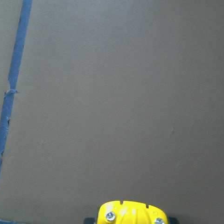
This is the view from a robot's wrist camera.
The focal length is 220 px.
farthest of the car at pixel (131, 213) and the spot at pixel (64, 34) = the spot at pixel (64, 34)
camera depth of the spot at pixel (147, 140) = 20.8cm
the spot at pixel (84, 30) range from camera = 22.6cm
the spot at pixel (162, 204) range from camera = 20.0cm
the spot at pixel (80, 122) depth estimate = 21.3cm
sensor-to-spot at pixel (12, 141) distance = 21.3cm
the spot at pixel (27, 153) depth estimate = 21.1cm
